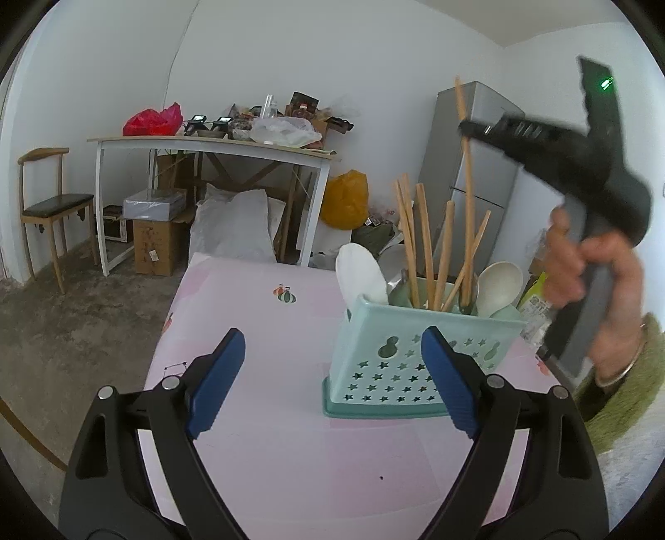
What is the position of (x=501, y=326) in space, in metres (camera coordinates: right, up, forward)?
(0.159, -0.059, 0.199)

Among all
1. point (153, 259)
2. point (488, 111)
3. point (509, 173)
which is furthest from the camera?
point (509, 173)

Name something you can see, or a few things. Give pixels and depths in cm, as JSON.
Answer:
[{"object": "pink bench", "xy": [258, 332], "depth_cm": 32.3}, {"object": "white spatula", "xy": [360, 270], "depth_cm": 19.3}, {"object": "pale green utensil basket", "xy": [399, 357], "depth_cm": 20.4}, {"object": "cream spoon", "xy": [499, 287], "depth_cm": 23.1}]

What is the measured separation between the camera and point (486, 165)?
1.585 meters

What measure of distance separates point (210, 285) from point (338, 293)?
9.13 inches

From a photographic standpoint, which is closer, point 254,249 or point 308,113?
point 308,113

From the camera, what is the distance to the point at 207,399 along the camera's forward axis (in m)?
0.072

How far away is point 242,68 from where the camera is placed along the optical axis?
1.624 m

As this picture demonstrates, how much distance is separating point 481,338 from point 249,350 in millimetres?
258

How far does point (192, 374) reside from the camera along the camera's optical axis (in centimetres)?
7.6

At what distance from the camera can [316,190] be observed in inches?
36.42

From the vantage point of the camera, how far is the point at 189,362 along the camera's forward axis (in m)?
0.240

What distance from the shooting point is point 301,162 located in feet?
2.857

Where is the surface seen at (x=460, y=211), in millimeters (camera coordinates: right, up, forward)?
(944, 393, 1723)

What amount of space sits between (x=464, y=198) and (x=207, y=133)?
5.685 feet

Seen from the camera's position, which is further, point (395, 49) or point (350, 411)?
point (395, 49)

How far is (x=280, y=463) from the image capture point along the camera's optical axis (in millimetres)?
167

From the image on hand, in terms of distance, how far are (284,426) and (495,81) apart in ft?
10.155
